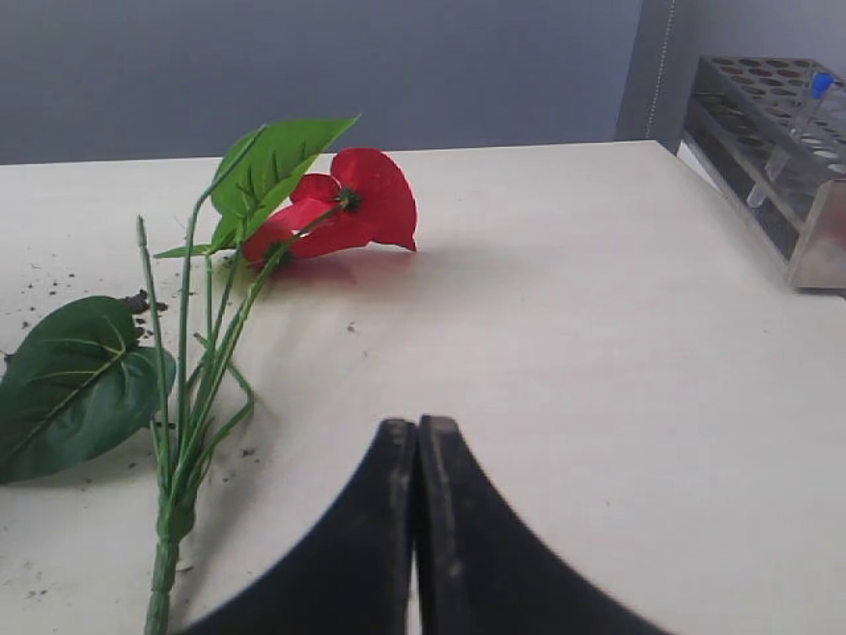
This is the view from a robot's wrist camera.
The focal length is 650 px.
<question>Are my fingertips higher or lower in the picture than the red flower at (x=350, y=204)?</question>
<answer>lower</answer>
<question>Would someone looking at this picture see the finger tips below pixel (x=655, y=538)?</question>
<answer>no</answer>
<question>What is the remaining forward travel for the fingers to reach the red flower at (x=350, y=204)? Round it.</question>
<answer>14 inches</answer>
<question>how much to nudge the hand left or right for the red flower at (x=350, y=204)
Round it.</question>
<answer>2 inches left</answer>
